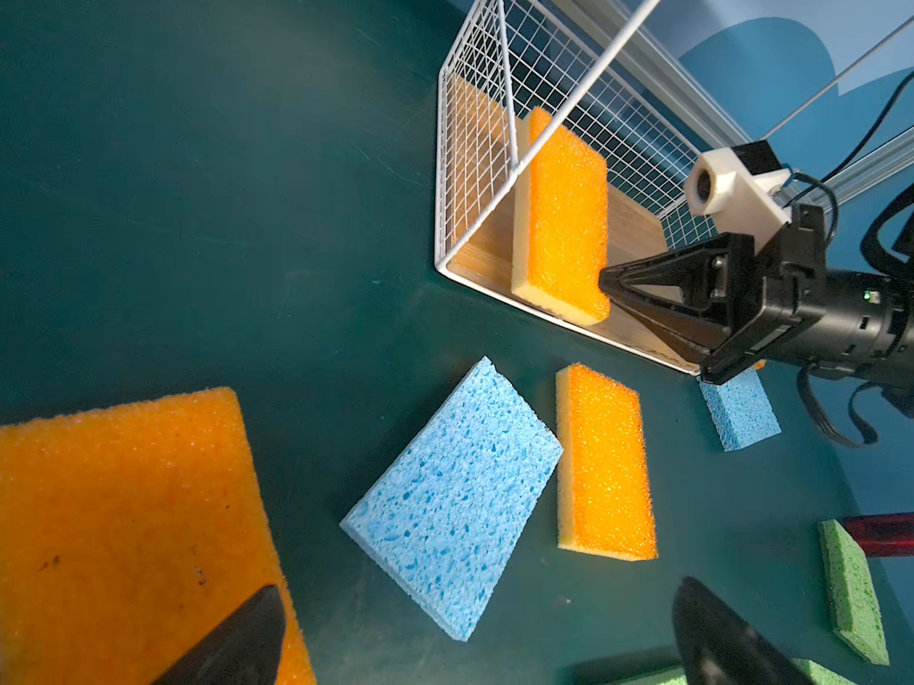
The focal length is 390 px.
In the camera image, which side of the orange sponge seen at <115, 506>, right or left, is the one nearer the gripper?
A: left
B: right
B
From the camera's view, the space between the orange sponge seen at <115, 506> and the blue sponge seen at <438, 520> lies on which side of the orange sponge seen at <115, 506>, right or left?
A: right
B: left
A
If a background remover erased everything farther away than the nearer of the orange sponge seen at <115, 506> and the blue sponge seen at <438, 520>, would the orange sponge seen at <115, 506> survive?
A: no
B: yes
B
